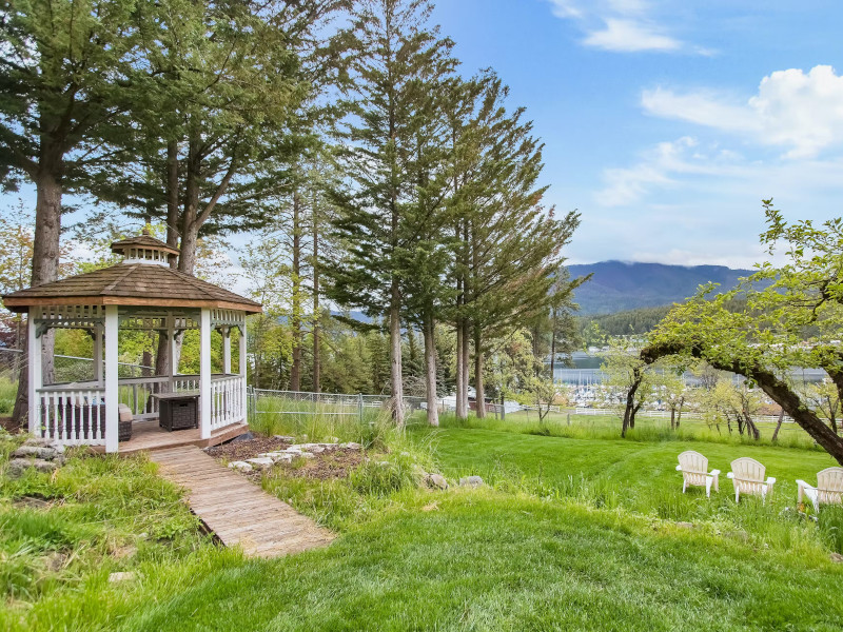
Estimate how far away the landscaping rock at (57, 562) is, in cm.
294.0
